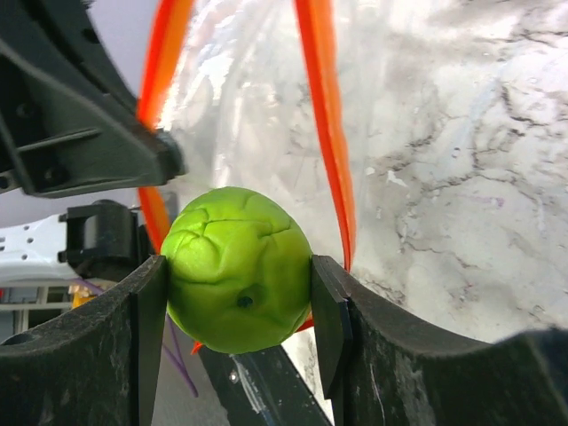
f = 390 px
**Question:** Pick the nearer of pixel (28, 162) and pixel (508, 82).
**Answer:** pixel (28, 162)

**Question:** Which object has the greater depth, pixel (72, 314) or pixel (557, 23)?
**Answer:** pixel (557, 23)

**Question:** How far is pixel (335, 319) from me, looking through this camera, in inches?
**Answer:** 4.1

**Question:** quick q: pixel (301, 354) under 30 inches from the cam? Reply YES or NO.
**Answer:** YES.

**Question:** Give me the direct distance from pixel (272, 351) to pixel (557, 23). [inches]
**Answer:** 11.8

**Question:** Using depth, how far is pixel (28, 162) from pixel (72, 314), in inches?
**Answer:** 4.5

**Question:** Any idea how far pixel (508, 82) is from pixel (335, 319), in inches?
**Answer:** 6.7

